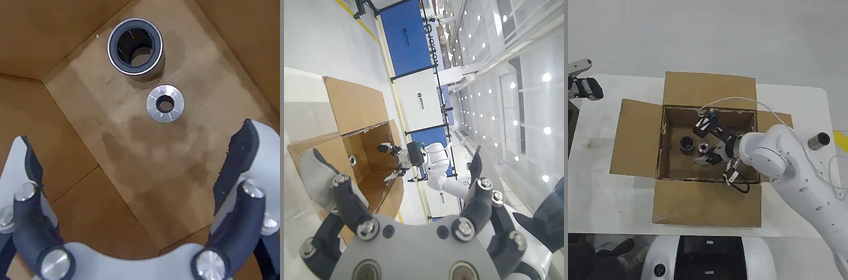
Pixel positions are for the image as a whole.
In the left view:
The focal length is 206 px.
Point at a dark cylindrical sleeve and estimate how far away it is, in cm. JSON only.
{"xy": [134, 47], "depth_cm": 23.7}
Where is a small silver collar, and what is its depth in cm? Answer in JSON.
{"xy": [166, 104], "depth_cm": 21.6}
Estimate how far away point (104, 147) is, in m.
0.273
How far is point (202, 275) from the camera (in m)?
0.053
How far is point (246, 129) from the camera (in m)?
0.094
